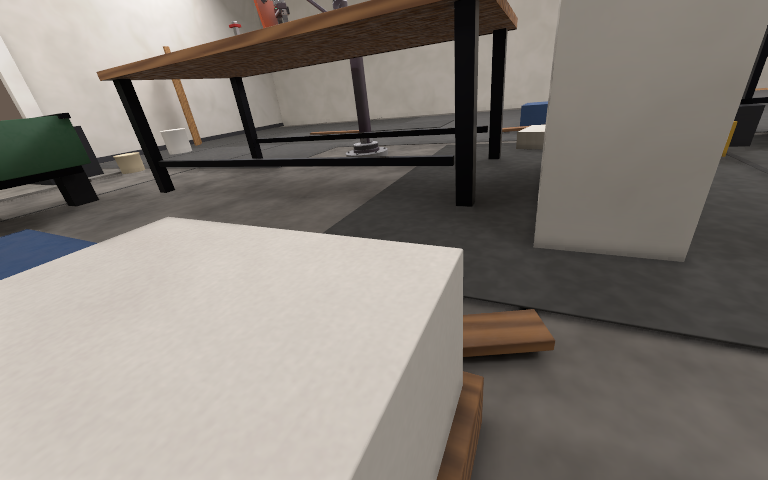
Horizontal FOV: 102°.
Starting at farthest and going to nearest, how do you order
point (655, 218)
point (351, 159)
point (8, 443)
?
point (351, 159)
point (655, 218)
point (8, 443)

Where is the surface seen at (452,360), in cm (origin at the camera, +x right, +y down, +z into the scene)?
(7.8, 13.8, 35.6)

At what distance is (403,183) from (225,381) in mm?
1597

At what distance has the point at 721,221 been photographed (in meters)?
0.969

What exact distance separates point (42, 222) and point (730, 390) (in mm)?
2950

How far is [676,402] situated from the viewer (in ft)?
1.609

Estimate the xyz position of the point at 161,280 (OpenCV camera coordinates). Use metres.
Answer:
(-0.255, 0.046, 0.358)

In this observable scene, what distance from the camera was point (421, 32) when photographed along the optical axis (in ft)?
5.075

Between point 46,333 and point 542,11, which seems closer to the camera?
point 46,333

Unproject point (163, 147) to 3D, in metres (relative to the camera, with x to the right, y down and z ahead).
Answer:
(-3.586, -1.504, 5.072)

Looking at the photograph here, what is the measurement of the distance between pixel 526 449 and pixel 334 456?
418 mm

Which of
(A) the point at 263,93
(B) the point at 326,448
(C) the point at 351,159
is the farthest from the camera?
(A) the point at 263,93

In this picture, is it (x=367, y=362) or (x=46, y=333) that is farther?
(x=46, y=333)

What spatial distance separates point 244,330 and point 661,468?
1.826 feet

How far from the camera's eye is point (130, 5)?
4506mm

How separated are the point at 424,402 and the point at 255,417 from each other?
5.43 inches

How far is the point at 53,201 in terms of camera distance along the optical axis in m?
2.377

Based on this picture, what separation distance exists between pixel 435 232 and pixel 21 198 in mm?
3586

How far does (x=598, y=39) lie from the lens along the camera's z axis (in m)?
0.688

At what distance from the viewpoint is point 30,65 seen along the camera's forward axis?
3.696m

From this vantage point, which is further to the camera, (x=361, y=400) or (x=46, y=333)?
(x=46, y=333)

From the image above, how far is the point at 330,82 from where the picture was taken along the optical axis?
641.4 centimetres

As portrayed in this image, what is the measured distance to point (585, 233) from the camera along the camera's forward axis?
0.869 m
